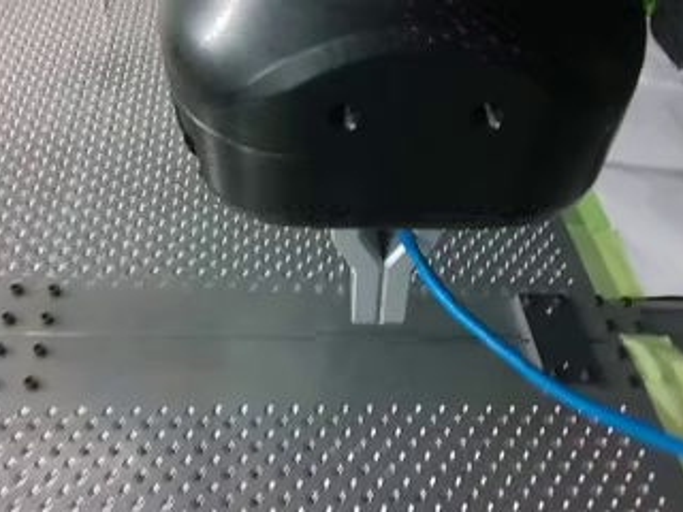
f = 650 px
estimated depth of the spot at pixel <33, 470>: 442 mm
the spot at pixel <180, 222> z-depth: 623 mm
farther item, the spot at pixel <280, 329> vs the spot at pixel <135, 135>: the spot at pixel <135, 135>
